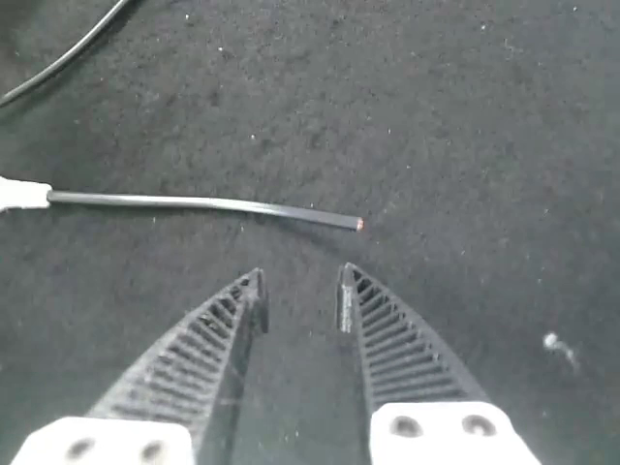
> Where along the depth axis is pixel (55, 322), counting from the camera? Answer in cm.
Roughly 17.3 cm.
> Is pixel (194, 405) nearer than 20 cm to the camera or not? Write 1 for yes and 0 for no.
1
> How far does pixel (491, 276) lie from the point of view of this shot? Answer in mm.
Roughly 178 mm.
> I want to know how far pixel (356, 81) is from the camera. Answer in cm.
Roughly 19.9 cm.
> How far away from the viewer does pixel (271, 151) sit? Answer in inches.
Roughly 7.5 in.
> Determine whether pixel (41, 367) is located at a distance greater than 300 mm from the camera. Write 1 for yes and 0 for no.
0
